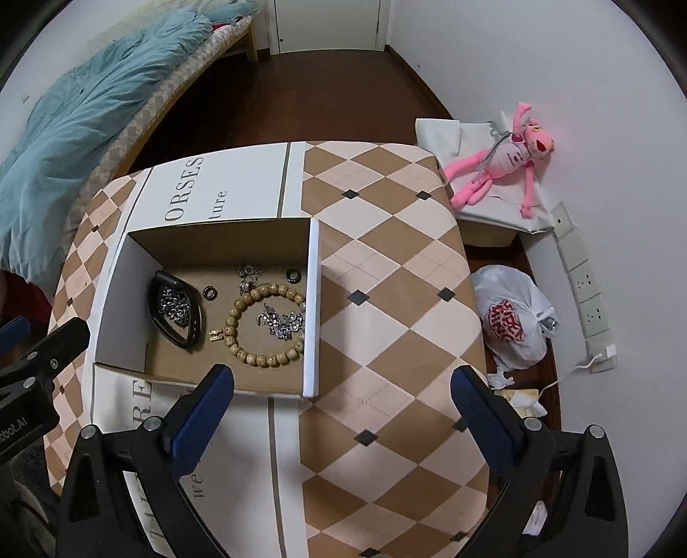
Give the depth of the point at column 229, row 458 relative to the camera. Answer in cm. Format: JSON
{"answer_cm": 17.7}

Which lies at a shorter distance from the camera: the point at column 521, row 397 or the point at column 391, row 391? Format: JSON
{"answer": "point at column 391, row 391"}

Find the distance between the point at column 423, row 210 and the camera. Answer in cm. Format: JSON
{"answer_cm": 27.3}

